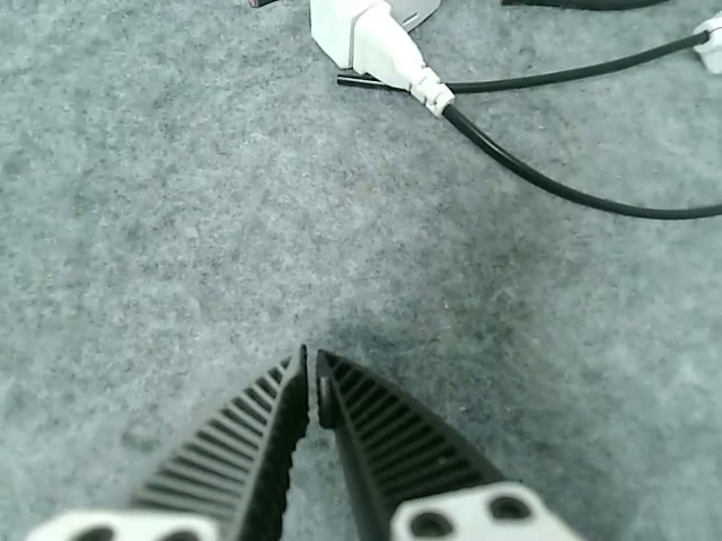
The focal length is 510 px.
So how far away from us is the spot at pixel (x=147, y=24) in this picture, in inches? 6.7 in
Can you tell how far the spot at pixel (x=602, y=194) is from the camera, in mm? 155 mm
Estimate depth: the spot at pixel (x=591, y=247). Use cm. 15.3 cm
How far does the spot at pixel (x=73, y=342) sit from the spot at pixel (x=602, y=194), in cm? 16.3 cm
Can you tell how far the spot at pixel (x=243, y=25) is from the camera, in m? 0.170 m
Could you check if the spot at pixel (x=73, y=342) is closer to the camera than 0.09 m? No
